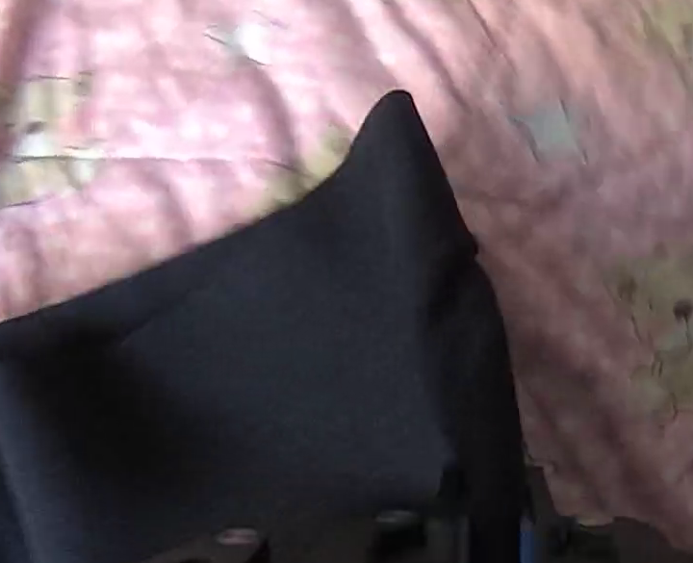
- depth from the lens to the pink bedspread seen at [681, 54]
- 0.27 m.
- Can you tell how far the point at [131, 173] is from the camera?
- 0.25 m.
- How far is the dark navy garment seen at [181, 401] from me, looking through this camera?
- 0.20 m.
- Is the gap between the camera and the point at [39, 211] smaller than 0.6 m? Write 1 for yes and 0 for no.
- 1
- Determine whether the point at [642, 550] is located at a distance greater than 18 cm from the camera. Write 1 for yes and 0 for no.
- 0
